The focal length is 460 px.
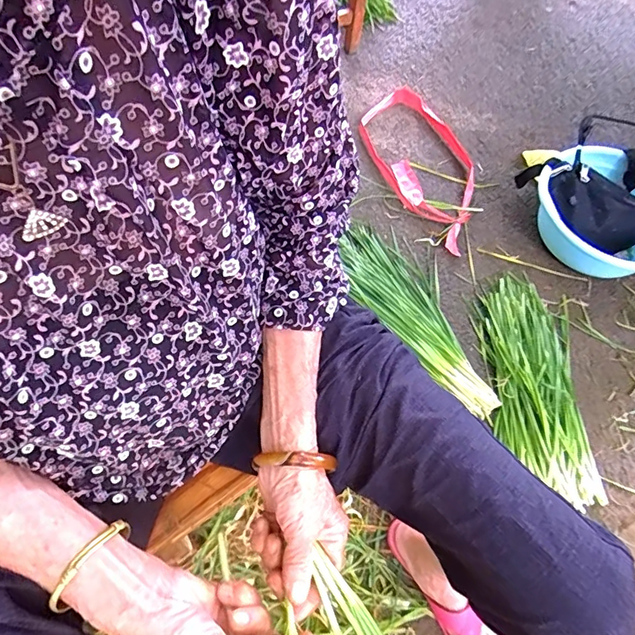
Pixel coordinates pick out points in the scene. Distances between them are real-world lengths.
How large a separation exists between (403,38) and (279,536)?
1.53 metres

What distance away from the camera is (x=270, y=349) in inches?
14.05

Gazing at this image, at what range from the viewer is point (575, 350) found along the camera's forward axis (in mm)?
896

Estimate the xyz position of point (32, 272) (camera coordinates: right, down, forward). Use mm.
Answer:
(-135, -21, 218)

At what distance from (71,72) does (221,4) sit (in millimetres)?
77

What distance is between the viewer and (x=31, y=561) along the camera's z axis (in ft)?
0.93

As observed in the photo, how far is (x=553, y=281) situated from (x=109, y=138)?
95.1 cm

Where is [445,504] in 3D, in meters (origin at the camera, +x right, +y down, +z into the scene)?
(0.093, 0.135, 0.332)

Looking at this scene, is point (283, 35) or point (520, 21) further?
point (520, 21)

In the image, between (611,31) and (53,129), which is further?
(611,31)

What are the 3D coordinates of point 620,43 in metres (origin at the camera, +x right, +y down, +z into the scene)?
(0.962, -0.870, 1.453)

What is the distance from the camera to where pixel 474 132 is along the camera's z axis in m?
1.19

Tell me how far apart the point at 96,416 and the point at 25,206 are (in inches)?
5.53

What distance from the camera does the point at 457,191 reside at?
108.0 cm

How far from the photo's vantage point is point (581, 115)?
1.22m

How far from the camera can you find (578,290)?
0.95 meters

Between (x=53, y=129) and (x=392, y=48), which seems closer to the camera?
(x=53, y=129)

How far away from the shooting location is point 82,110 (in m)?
0.18

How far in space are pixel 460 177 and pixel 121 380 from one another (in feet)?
3.33

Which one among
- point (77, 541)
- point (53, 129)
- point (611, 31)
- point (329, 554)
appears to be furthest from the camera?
point (611, 31)

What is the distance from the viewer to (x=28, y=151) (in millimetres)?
189

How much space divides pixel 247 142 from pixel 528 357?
717 mm

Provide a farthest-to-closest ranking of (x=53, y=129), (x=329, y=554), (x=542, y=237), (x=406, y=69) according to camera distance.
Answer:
(x=406, y=69), (x=542, y=237), (x=329, y=554), (x=53, y=129)
